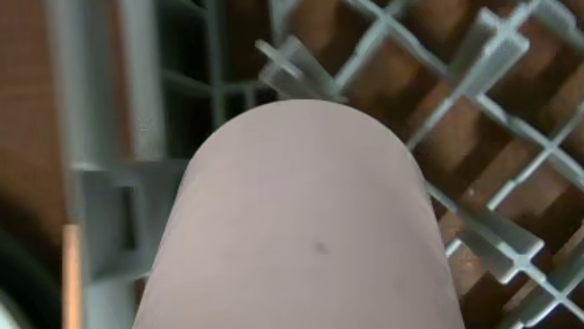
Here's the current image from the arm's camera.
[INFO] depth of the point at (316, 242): 7.2 centimeters
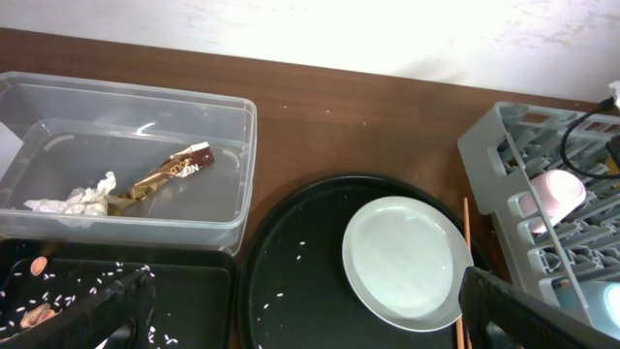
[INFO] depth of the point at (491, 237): 49.9 centimeters
